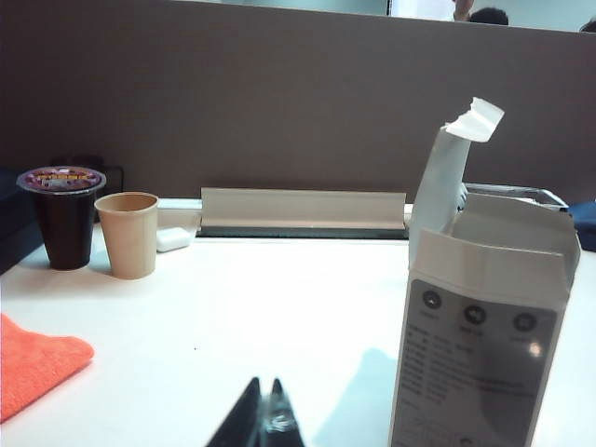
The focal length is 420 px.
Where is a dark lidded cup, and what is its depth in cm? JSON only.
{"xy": [66, 215], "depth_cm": 50.9}
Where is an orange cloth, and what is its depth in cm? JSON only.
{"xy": [36, 364], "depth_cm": 35.9}
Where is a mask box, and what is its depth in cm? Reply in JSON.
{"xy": [483, 317], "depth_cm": 22.5}
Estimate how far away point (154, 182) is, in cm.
75.1
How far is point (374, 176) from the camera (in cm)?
78.8
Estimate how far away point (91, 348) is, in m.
0.387
